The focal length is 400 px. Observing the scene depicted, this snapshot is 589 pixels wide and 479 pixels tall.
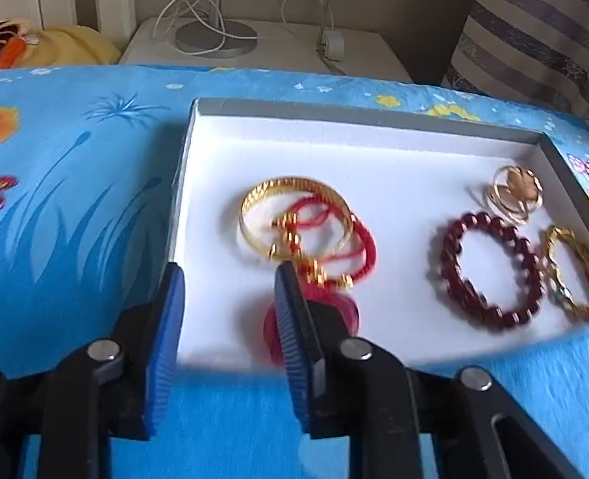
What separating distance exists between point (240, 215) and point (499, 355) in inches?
6.46

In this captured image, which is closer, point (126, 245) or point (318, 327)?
point (318, 327)

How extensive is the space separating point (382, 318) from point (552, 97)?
23.09 inches

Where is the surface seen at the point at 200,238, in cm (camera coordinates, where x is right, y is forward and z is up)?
(-5.0, 20.8, 0.0)

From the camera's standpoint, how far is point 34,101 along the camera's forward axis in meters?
0.246

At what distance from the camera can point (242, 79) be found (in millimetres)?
307

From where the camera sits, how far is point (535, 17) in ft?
1.510

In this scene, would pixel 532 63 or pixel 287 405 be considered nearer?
pixel 287 405

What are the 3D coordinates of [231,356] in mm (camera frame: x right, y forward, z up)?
(-27, 174, -53)

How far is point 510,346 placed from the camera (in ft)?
0.652

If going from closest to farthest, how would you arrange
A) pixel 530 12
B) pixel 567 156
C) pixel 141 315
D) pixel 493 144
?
1. pixel 141 315
2. pixel 493 144
3. pixel 567 156
4. pixel 530 12

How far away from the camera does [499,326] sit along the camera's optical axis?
203mm

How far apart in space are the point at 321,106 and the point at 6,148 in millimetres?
218

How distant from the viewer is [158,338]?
8.5 cm

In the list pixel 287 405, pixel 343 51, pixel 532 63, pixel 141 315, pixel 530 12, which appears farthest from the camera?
pixel 343 51

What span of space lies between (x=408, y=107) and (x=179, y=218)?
0.741 feet

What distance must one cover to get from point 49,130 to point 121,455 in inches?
8.42

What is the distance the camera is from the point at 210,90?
28.9 centimetres

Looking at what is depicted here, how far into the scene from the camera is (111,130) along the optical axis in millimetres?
240

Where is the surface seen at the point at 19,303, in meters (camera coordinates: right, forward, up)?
(-0.134, 0.164, -0.037)

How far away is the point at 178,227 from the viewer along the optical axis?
186mm

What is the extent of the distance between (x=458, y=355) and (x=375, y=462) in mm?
157

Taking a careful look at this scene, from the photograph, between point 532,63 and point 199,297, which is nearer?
point 199,297
